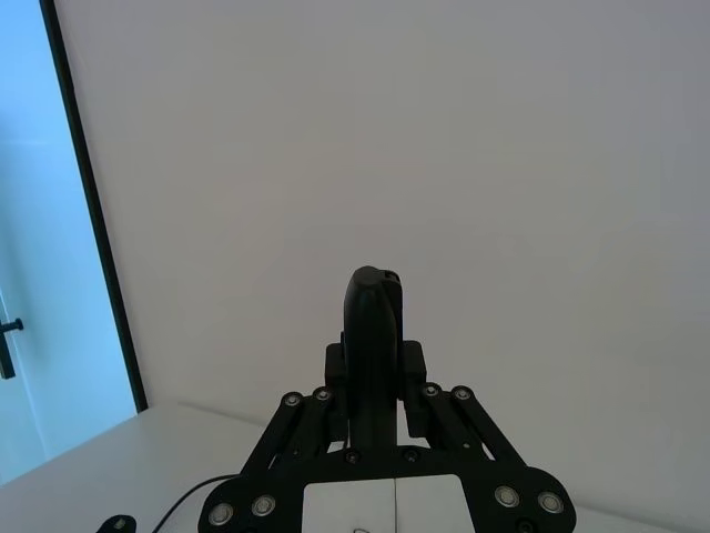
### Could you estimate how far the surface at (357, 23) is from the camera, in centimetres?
Roughly 48.1 centimetres from the viewpoint.

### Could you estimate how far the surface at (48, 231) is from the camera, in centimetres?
Roughly 99.3 centimetres from the viewpoint.

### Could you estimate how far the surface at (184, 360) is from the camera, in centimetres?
Roughly 80.5 centimetres from the viewpoint.

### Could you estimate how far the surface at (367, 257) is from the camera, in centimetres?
Roughly 55.1 centimetres from the viewpoint.

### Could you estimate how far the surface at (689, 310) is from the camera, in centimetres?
Roughly 39.6 centimetres from the viewpoint.

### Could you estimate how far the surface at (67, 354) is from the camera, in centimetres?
Roughly 110.2 centimetres from the viewpoint.

